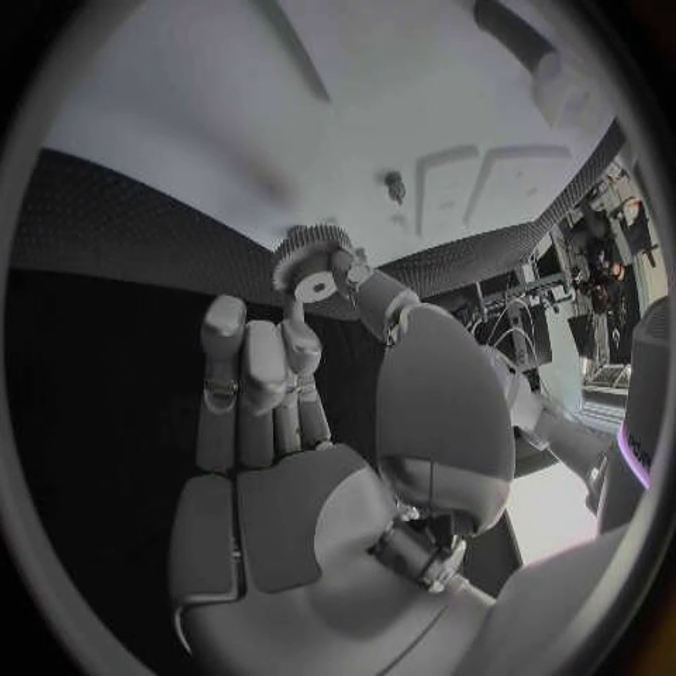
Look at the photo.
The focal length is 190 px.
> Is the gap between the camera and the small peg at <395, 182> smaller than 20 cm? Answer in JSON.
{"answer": true}
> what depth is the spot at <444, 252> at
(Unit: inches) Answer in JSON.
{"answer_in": 11.5}
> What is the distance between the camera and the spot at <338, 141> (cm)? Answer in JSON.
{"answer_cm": 9.7}
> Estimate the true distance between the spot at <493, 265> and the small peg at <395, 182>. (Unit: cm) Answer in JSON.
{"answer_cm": 46.6}
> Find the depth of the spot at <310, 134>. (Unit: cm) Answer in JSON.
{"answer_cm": 8.9}
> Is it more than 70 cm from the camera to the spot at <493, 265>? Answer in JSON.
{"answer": false}
